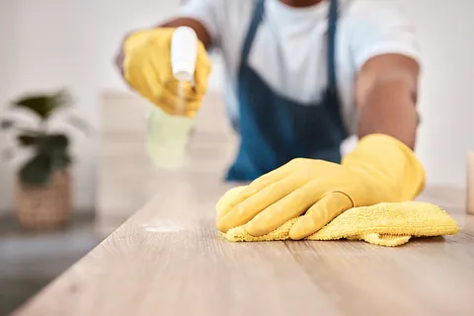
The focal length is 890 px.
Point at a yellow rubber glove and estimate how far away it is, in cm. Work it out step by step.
Position in the image: (325, 188)
Endpoints: (216, 221), (418, 162)
Size in the image = √((418 − 216)² + (221 − 162)²) = 210 px
Physical size ≈ 26.4 cm
Depth = focal length × physical size ÷ size in the image = 890 × 26.4 ÷ 210 = 111.9 cm
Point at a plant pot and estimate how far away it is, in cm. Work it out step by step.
Position in the image: (44, 202)
Endpoints: (18, 219), (69, 186)
Size in the image = √((69 − 18)² + (219 − 186)²) = 61 px
Physical size ≈ 26.5 cm
Depth = focal length × physical size ÷ size in the image = 890 × 26.5 ÷ 61 = 386.6 cm
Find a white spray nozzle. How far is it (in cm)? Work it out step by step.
Position in the image: (184, 53)
Endpoints: (184, 27), (184, 80)
Size in the image = 80 − 27 = 53 px
Physical size ≈ 7.4 cm
Depth = focal length × physical size ÷ size in the image = 890 × 7.4 ÷ 53 = 124.3 cm
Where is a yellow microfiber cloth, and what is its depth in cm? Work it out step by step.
Position in the image: (367, 225)
Endpoints: (223, 233), (454, 221)
Size in the image = √((454 − 223)² + (233 − 221)²) = 231 px
Physical size ≈ 27.5 cm
Depth = focal length × physical size ÷ size in the image = 890 × 27.5 ÷ 231 = 106.0 cm
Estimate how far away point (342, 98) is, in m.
1.924
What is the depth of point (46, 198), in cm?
383.3
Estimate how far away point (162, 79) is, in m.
1.346
